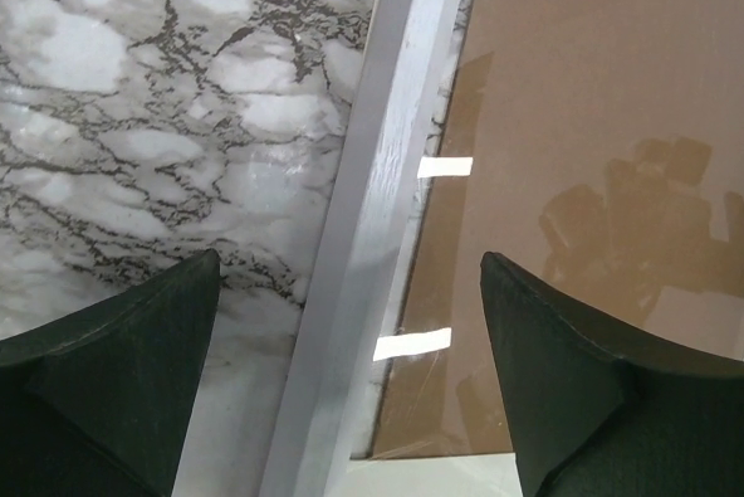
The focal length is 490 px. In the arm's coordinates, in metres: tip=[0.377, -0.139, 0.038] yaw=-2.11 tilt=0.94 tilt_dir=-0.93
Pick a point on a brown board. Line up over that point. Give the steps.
Brown board: pixel (593, 82)
Spot straight below the gripper: (320, 254)
Gap right in the picture ≈ 0.130 m
Gap up in the picture ≈ 0.071 m
Picture right, in the arm's axes = (cos(yaw), sin(yaw)) = (cos(-2.11), sin(-2.11)) = (-0.513, -0.858)
Picture up, in the arm's axes = (-sin(yaw), cos(yaw)) = (0.858, -0.513)
Move = gap right · picture right + gap up · picture up = 0.130 · (-0.513, -0.858) + 0.071 · (0.858, -0.513) = (-0.006, -0.148) m
Target = tip + move = (0.377, -0.139) + (-0.006, -0.148) = (0.371, -0.287) m
Distance to move = √((-0.006)² + (-0.148)²) = 0.148 m
Lined up before moving (within 0.02 m)? 0.148 ≥ 0.02, so no
